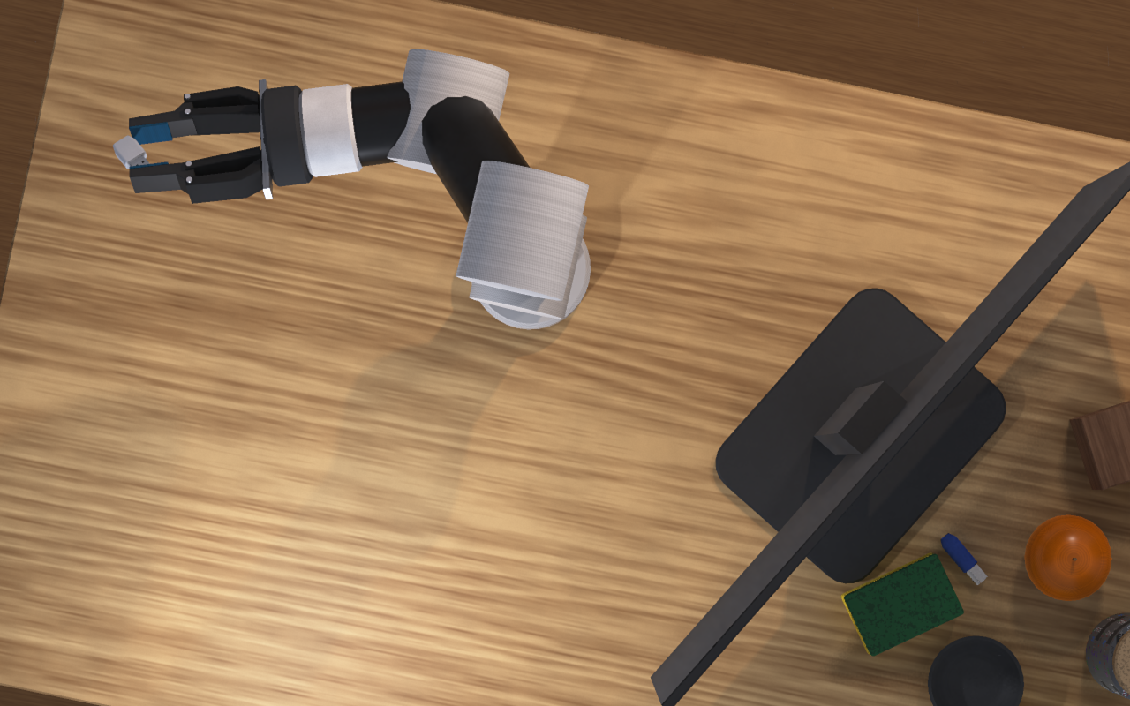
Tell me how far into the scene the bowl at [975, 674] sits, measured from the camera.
~301 cm
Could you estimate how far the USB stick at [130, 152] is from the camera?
~269 cm
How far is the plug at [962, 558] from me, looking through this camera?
~301 cm
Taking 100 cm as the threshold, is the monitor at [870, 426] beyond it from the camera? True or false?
True
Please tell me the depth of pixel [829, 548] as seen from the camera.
~301 cm
